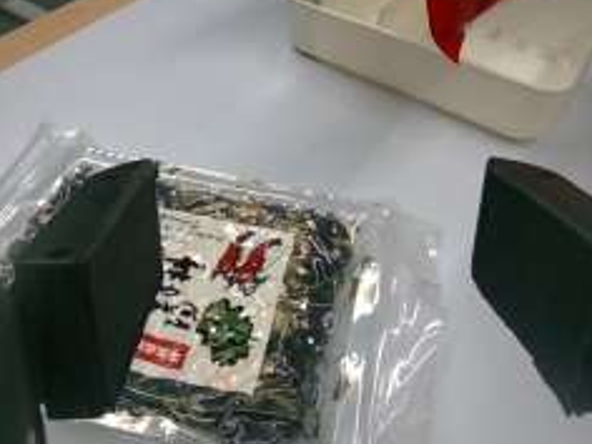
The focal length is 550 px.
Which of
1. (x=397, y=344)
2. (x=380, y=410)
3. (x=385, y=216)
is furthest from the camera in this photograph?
(x=385, y=216)

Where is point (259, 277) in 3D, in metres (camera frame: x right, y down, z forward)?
(-0.019, 0.029, 0.283)

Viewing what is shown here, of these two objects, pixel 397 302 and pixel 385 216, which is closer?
pixel 397 302

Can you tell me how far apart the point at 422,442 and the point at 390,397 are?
0.078 ft

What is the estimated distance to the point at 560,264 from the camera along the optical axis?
0.274 ft

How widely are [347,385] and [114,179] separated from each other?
18.1 centimetres

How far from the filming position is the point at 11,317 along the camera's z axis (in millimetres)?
70

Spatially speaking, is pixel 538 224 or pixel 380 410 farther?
pixel 380 410

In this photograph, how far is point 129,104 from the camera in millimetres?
395

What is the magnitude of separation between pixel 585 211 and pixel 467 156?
12.06 inches

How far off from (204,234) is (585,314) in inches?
9.44

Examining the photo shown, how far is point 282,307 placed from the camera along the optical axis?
0.272 m

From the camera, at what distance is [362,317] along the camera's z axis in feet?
0.904

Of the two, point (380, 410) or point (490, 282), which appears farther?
point (380, 410)

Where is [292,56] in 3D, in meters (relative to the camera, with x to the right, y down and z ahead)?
(-0.003, -0.137, 0.450)

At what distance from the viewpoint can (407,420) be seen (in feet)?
0.828

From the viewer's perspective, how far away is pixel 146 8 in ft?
1.606

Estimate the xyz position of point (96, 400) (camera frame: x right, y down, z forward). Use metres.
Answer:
(-0.029, 0.026, 0.077)

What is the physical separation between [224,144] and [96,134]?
0.291ft

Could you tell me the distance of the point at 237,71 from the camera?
0.430 meters

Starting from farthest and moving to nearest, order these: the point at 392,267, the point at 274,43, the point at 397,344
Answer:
the point at 274,43 → the point at 392,267 → the point at 397,344

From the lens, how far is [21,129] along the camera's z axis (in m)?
0.370

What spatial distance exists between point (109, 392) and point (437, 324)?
234 millimetres
